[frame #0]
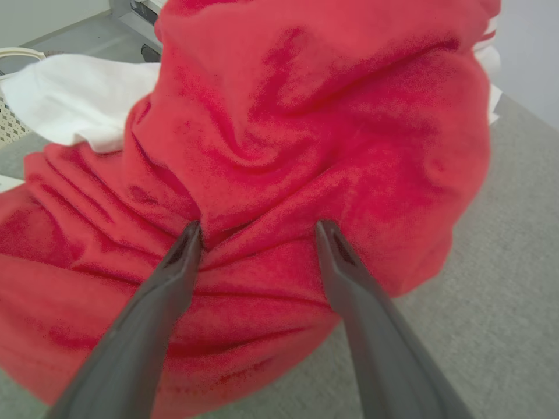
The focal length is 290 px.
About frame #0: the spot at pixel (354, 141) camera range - 10.2 cm
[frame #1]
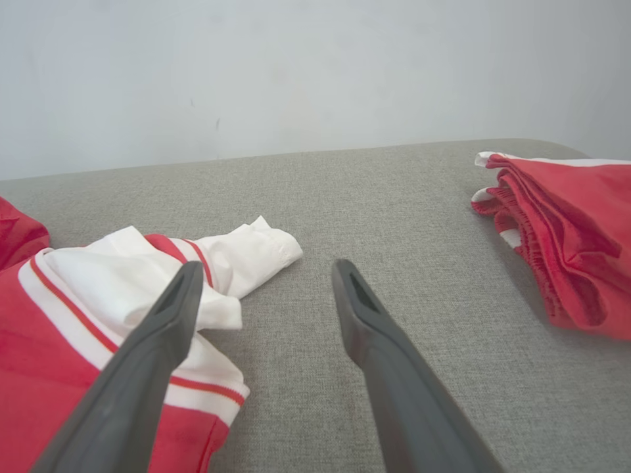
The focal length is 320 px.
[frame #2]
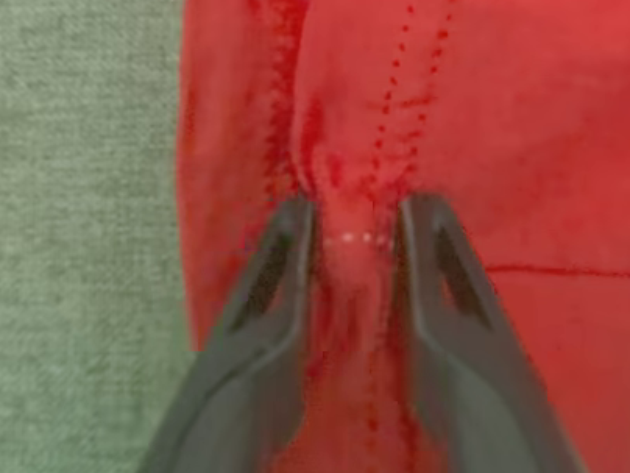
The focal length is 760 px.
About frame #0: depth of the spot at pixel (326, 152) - 10.1 cm
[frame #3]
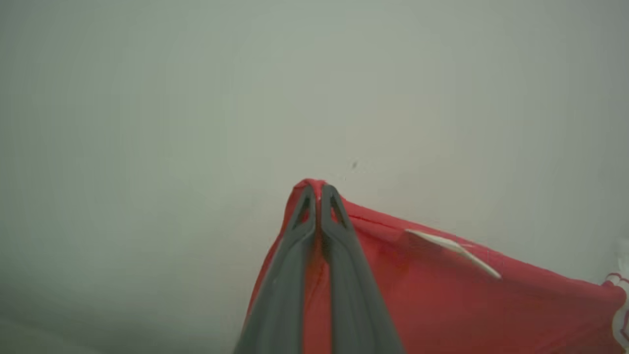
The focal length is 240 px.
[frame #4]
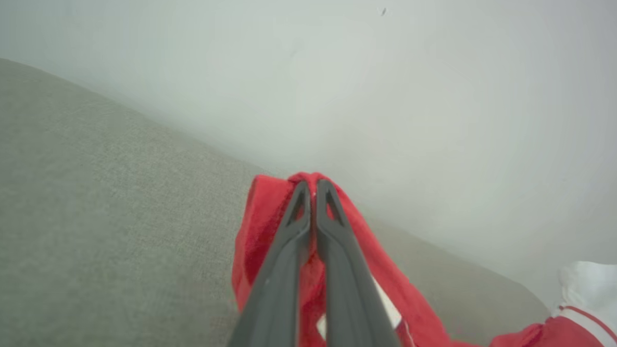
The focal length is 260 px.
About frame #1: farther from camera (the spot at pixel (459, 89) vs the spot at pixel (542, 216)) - the spot at pixel (459, 89)
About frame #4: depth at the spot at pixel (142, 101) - 42.9 cm
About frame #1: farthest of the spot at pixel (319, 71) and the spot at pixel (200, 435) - the spot at pixel (319, 71)
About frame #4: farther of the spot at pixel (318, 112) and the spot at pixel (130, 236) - the spot at pixel (318, 112)
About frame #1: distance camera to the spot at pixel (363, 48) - 48.2 cm
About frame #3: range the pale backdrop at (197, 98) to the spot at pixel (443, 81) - 30.9 cm
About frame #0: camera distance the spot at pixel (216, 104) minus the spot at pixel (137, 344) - 4.1 cm
